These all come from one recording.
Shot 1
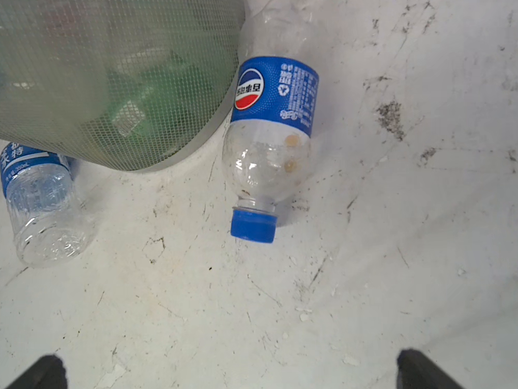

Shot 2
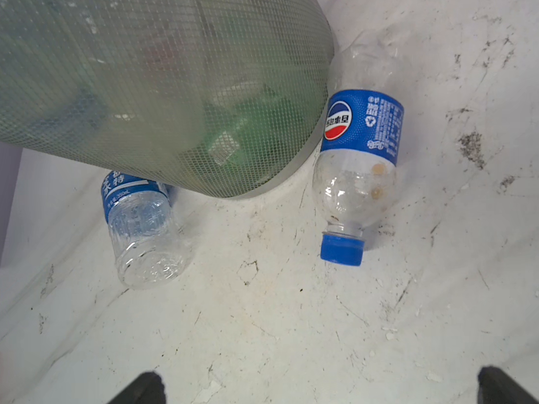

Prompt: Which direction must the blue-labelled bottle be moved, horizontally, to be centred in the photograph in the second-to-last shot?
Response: right

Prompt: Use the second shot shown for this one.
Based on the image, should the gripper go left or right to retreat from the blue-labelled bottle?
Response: right

